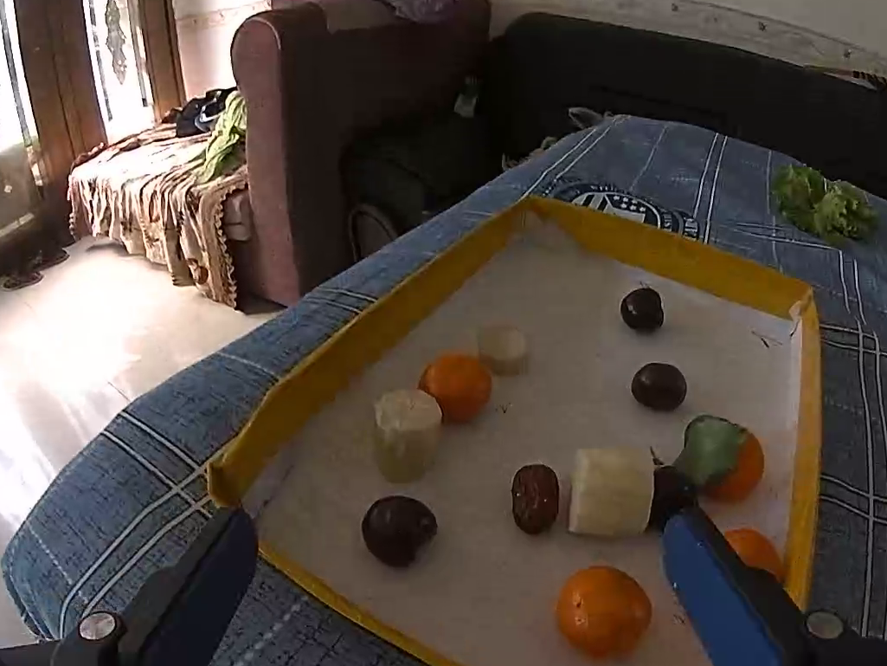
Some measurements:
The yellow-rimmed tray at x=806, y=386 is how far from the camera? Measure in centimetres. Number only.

24.9

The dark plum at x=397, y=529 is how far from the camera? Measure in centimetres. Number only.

19.1

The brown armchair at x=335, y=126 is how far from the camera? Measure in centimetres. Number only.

127.0

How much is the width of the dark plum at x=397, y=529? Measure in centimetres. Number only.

2.5

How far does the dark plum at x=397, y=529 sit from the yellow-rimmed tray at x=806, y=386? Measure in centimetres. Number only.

22.7

